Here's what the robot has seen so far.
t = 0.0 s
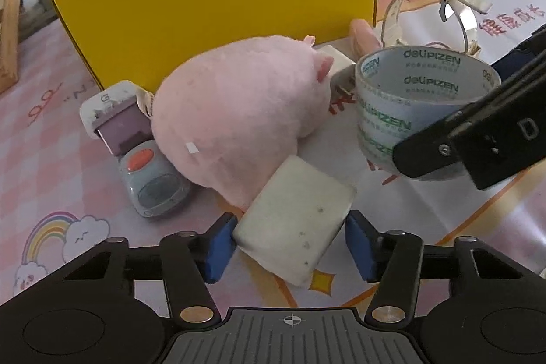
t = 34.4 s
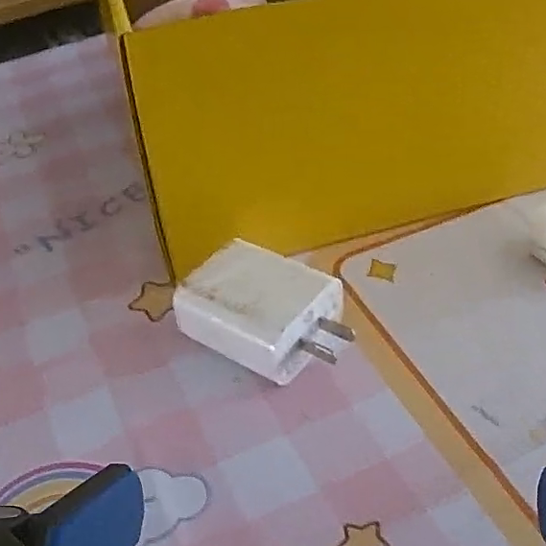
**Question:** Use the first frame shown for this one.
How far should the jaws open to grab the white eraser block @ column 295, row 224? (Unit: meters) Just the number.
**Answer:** 0.041

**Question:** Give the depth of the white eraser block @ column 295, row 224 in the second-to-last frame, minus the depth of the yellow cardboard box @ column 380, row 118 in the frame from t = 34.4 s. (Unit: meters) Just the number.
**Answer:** -0.147

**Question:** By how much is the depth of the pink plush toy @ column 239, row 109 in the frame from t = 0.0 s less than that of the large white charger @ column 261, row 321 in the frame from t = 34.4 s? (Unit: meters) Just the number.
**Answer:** 0.109

